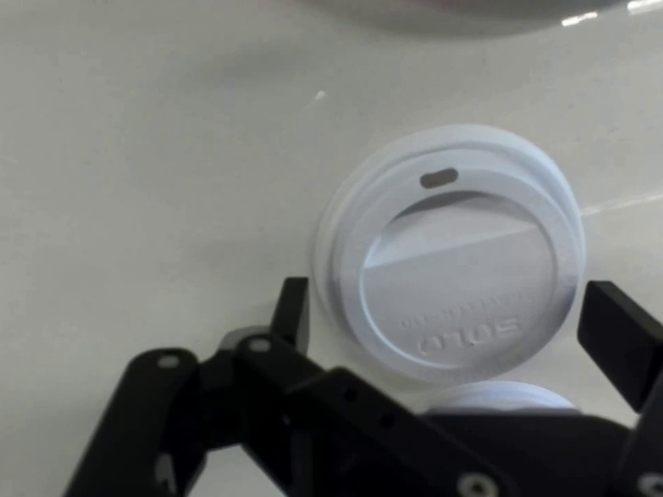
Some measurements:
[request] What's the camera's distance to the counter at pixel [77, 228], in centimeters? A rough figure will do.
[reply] 17 centimeters
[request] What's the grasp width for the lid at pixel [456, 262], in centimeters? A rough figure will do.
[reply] 9 centimeters
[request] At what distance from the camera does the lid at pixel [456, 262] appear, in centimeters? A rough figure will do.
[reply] 16 centimeters
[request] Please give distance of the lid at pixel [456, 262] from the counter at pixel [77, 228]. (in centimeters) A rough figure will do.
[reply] 13 centimeters
